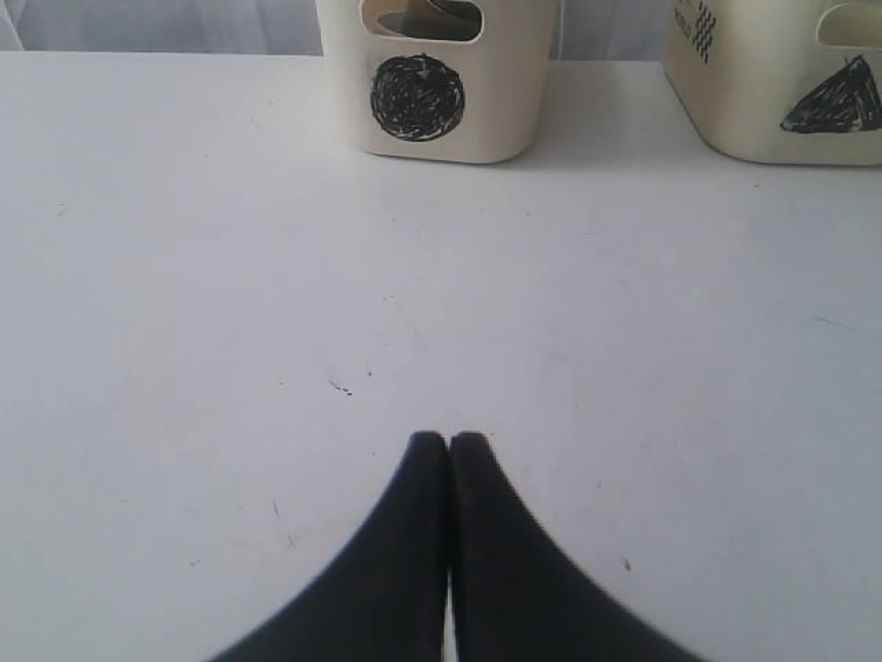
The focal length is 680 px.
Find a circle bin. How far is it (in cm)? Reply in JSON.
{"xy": [438, 79], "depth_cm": 45.2}
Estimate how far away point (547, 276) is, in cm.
40.4
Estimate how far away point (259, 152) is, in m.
0.520
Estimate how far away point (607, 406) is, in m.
0.323
